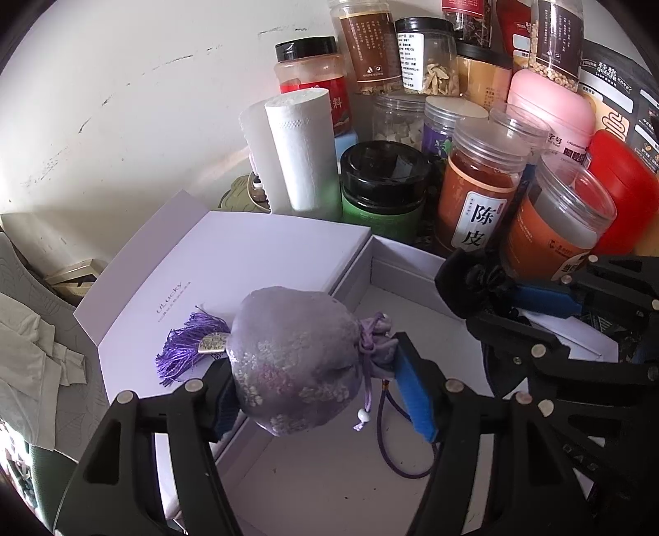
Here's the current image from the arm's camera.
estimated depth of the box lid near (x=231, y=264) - 0.19 meters
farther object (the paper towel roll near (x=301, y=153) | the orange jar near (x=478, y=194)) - the paper towel roll
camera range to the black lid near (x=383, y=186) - 0.17 meters
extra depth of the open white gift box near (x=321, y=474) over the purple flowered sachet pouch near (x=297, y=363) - 0.04 meters
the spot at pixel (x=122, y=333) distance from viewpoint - 0.19 meters
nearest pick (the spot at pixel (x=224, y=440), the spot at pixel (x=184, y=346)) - the spot at pixel (x=224, y=440)
